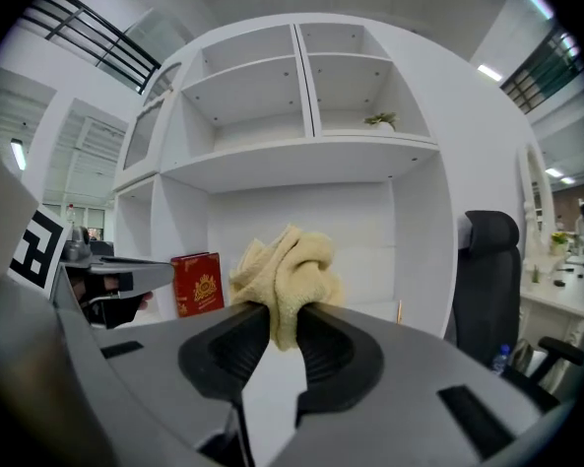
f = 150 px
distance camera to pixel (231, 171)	36.5 cm
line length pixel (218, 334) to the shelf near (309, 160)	35.6 cm
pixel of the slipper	no slipper in view
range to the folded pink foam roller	not in the image
